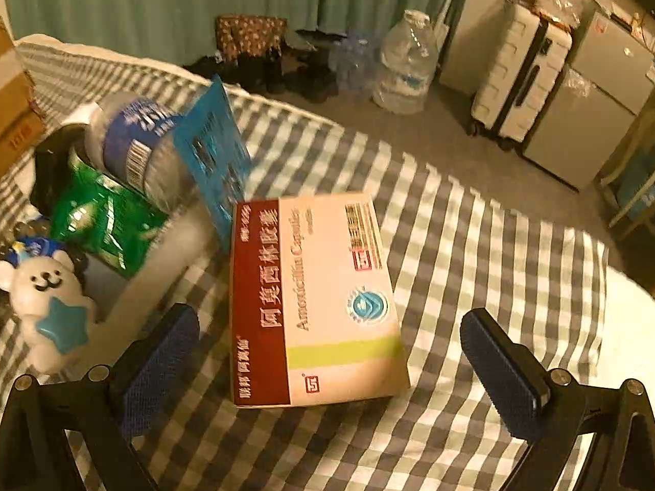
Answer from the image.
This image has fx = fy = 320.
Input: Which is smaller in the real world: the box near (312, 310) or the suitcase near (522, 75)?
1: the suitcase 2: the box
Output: 2
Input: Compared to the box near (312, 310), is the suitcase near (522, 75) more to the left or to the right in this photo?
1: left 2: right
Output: 2
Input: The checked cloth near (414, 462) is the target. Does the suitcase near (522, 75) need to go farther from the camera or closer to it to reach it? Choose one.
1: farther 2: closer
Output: 2
